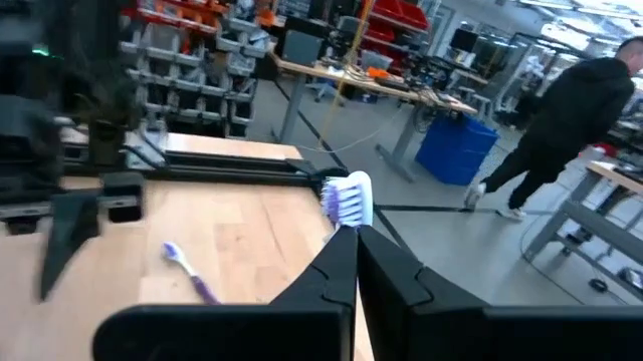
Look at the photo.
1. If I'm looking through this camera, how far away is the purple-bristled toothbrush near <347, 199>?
0.11 meters
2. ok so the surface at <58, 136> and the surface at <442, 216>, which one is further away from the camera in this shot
The surface at <442, 216>
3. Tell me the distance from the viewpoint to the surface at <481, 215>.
2.79 meters
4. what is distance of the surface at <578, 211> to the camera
2.09 meters
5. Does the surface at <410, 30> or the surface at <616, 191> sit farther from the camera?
The surface at <410, 30>
